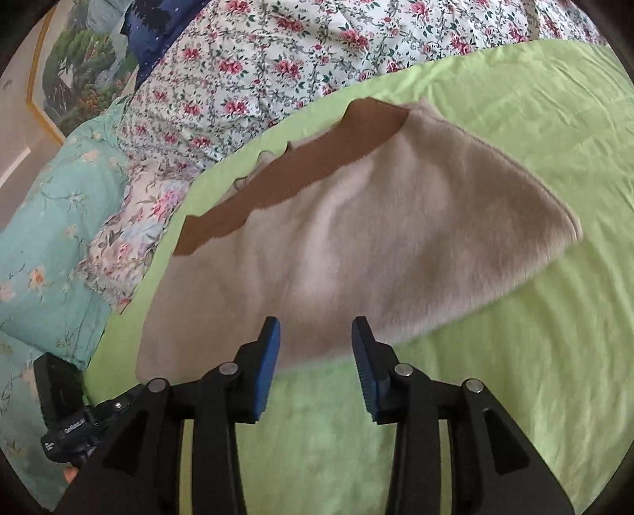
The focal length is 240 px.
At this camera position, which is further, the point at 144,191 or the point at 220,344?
the point at 144,191

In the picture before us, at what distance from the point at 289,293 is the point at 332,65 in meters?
0.437

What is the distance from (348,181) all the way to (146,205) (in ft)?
1.964

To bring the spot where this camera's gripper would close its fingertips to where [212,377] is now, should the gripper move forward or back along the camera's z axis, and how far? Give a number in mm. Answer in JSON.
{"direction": "back", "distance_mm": 57}

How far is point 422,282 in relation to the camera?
0.450 feet

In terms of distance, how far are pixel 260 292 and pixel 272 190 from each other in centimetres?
14.4

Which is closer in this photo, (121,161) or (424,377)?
(424,377)

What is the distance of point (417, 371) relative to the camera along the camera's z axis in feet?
0.243

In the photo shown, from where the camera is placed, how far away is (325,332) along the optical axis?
0.160 meters

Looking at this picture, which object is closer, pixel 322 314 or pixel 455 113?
pixel 322 314

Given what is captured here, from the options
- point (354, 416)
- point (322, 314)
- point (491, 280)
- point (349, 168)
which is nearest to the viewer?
point (491, 280)

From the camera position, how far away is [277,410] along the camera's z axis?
0.159 metres

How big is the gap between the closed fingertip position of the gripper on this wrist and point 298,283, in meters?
0.061

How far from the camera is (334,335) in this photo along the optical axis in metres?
0.157

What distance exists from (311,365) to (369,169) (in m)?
0.190

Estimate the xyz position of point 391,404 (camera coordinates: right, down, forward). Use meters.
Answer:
(0.025, 0.047, 0.067)

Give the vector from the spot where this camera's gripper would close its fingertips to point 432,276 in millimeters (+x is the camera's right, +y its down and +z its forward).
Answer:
(70, -28, 4)

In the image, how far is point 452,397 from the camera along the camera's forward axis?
66mm

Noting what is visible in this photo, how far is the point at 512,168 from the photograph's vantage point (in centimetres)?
12.0

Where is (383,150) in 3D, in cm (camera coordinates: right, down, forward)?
(7.4, -11.9, 23.4)

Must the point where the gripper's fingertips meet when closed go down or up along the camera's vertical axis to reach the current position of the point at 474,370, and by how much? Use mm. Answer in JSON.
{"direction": "down", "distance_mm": 23}

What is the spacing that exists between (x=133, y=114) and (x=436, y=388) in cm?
84.7

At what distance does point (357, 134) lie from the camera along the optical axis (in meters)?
0.261

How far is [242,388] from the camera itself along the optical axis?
2.85 inches

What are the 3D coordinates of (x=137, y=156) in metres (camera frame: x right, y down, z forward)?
(-0.565, -0.338, 0.580)

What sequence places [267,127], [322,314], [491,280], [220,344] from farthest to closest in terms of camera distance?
[267,127] > [220,344] > [322,314] > [491,280]
